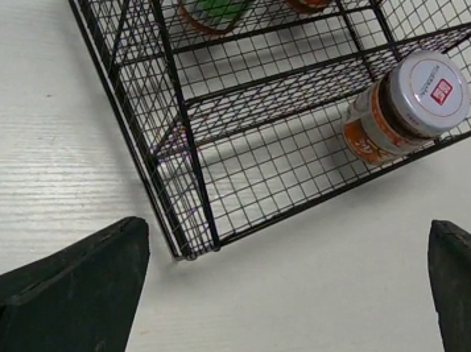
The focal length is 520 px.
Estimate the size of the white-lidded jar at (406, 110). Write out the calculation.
True span ≈ 10.5 cm
Edge pixels: (354, 152), (459, 70)
Span in the image = √((459 - 354)² + (152 - 70)²) = 133 px
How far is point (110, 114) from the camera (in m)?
0.39
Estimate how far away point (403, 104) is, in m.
0.36
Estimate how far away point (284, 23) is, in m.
0.48
